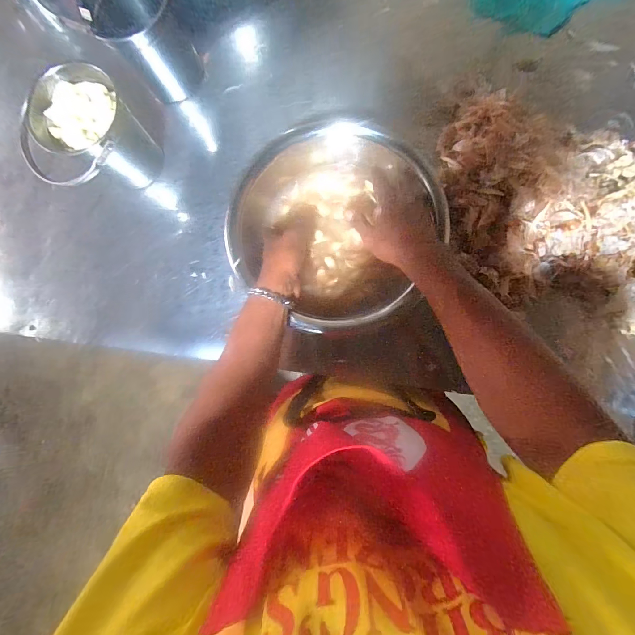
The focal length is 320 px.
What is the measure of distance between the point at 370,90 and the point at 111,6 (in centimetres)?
40.0

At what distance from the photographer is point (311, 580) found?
0.558 ft

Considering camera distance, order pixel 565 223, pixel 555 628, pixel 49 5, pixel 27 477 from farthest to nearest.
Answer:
pixel 27 477
pixel 49 5
pixel 565 223
pixel 555 628

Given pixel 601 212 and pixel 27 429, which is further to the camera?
pixel 27 429

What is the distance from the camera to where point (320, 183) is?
0.50 meters

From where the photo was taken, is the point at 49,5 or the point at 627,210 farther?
the point at 49,5

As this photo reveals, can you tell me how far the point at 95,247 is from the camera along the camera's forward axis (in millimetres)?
563

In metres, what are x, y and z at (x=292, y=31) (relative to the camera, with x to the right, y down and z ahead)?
(-0.044, -0.504, 0.558)

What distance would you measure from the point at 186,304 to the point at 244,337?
241 mm

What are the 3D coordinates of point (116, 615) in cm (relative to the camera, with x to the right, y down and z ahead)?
(-11.8, 17.5, 18.6)

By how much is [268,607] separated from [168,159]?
638mm

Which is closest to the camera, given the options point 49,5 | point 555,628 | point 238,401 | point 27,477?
point 555,628

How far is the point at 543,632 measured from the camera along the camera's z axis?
0.14m

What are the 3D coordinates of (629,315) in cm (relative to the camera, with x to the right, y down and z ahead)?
(45.9, -0.4, 46.5)

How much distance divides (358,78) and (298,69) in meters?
0.11

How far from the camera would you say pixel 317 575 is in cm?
17.2

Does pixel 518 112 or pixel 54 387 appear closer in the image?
pixel 518 112

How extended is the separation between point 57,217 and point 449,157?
2.241ft

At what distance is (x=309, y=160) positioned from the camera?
50.7 cm

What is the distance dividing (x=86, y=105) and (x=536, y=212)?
67.4 centimetres

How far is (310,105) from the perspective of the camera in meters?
0.58

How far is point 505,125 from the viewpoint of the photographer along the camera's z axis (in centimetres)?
47.7

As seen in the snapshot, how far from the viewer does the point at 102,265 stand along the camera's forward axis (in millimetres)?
559
